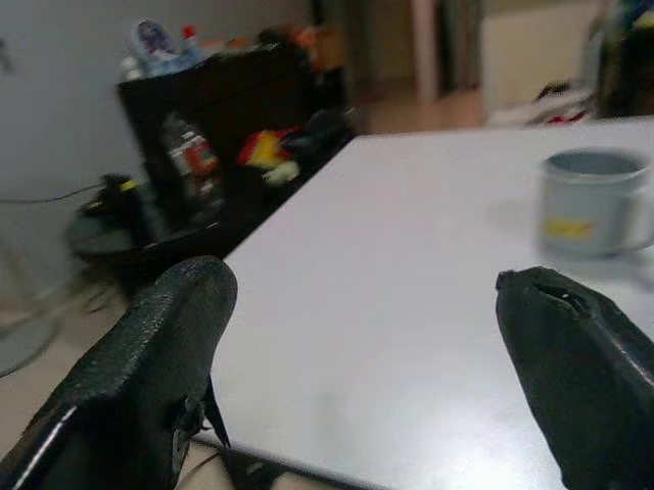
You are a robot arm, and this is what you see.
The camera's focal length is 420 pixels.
How far does the mug @ (591,202) lie from the point of view of this shot in cm? Leave out the unit.
35.5
Pixel (347,475): how much farther than pixel (158,351) in cm? Leave out the unit.
19.5
Okay, pixel (501,325) versus pixel (558,386): which one's closer to the camera?
pixel (558,386)
What distance is pixel (271,464) from the camera at in cm? Leave out the unit.
27.7
